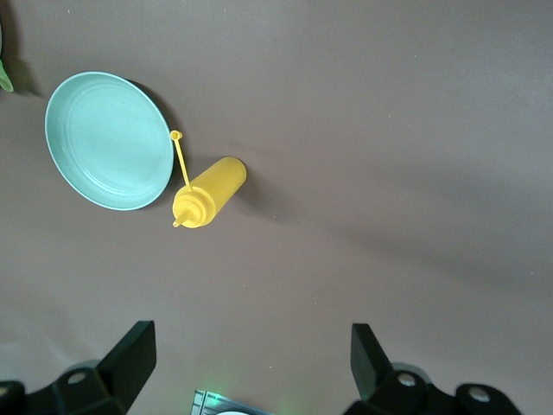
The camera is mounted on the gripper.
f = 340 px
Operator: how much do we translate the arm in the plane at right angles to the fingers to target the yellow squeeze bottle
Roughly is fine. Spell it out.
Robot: left: three inches, up: two inches
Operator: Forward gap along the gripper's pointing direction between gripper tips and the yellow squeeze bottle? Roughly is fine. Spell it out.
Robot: eight inches
